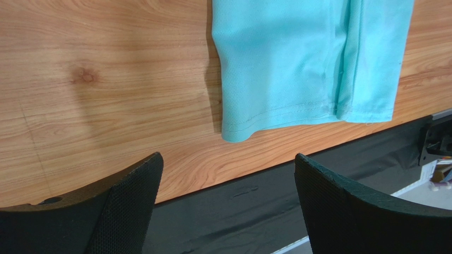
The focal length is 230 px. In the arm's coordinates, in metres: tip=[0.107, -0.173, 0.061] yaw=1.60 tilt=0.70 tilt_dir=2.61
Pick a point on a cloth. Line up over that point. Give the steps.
Cloth: at (311, 52)
Where the gripper would land: (201, 132)
Gap right in the picture ≈ 0.103 m
Gap up in the picture ≈ 0.069 m
Picture right, in the arm's axes = (cos(yaw), sin(yaw)) = (cos(1.60), sin(1.60)) = (-0.029, 1.000)
Picture up, in the arm's axes = (-sin(yaw), cos(yaw)) = (-1.000, -0.029)
Move = gap right * picture right + gap up * picture up = 0.103 * (-0.029, 1.000) + 0.069 * (-1.000, -0.029) = (-0.072, 0.101) m
New position = tip + move = (0.107, -0.173) + (-0.072, 0.101) = (0.035, -0.072) m
Length of the move = sqrt((-0.072)^2 + 0.101^2) = 0.124 m
Lined up already (within 0.02 m)? 0.124 >= 0.02, so no
